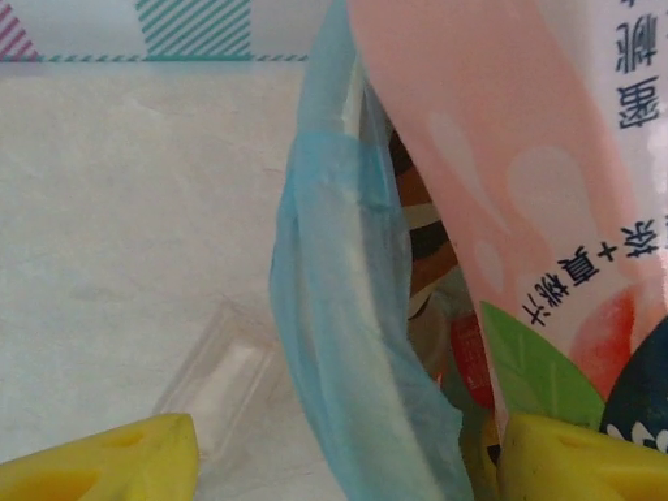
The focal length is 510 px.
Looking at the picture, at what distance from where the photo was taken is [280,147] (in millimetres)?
426

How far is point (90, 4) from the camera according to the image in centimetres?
38.5

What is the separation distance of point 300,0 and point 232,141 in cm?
12.5

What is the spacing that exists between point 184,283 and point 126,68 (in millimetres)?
199

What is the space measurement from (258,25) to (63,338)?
11.36 inches

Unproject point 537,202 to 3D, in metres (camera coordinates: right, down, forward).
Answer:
(0.032, -0.008, 0.079)

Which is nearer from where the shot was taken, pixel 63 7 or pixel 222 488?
pixel 222 488

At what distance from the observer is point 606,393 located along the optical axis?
0.262 ft

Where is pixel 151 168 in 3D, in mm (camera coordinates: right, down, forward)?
(-143, -65, 403)

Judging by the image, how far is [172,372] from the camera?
1.179 feet

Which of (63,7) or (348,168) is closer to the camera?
(348,168)

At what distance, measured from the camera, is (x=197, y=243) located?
0.390 meters

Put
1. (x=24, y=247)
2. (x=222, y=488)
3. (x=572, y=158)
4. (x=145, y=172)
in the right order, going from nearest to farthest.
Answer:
(x=572, y=158)
(x=222, y=488)
(x=24, y=247)
(x=145, y=172)

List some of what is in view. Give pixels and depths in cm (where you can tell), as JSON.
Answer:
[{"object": "pink-labelled bottle", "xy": [544, 130]}, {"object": "bin", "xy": [349, 365], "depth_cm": 8.6}]

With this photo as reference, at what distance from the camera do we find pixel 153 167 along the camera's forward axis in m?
0.403

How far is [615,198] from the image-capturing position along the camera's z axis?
0.073 metres

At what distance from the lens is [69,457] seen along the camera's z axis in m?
0.073

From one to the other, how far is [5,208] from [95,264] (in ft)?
0.258
